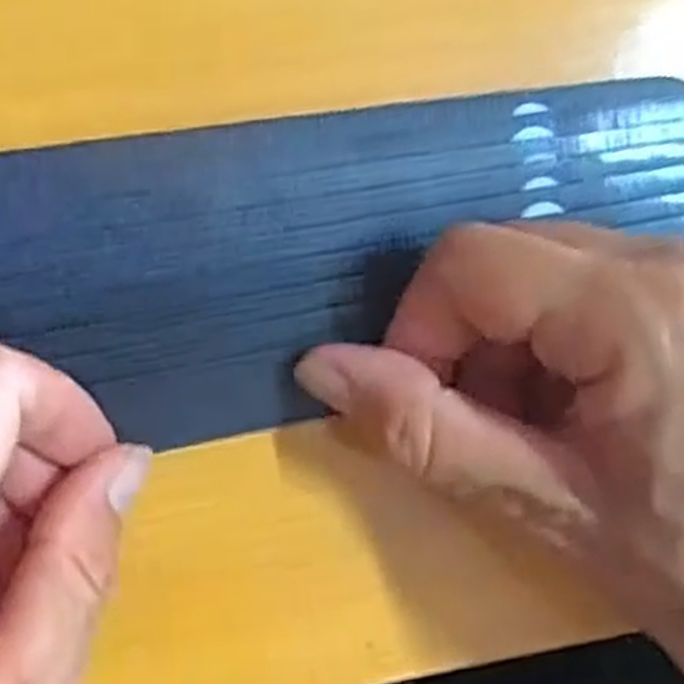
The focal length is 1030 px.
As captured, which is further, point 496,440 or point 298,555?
point 298,555

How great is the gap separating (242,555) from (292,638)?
0.02 metres

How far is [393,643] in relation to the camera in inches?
9.63

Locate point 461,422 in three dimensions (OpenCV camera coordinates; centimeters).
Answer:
(2.4, 1.6, 21.3)

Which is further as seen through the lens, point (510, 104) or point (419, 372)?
point (510, 104)

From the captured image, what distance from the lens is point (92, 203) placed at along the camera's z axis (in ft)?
0.76

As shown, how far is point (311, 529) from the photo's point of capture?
0.793 ft

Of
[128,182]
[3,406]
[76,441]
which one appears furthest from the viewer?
[128,182]

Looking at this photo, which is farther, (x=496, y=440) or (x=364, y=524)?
(x=364, y=524)

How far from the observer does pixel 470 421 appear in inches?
8.37

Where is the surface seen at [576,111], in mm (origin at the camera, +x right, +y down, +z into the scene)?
(55, -54, 250)

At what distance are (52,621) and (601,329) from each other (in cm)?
11.4

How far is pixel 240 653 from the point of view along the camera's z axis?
239 mm

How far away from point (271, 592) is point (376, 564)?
2.5cm

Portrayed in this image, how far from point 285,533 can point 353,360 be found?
0.05m

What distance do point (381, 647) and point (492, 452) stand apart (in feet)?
0.21

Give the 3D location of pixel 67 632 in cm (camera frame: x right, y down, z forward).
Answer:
(-5.1, 5.4, 18.8)

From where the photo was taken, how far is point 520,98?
248 mm

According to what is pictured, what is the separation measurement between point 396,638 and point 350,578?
0.69 inches

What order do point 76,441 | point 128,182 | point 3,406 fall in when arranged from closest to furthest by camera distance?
point 3,406 < point 76,441 < point 128,182

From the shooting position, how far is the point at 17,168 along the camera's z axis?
224mm

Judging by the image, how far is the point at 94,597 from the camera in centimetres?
19.4

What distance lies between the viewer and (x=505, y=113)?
9.67 inches
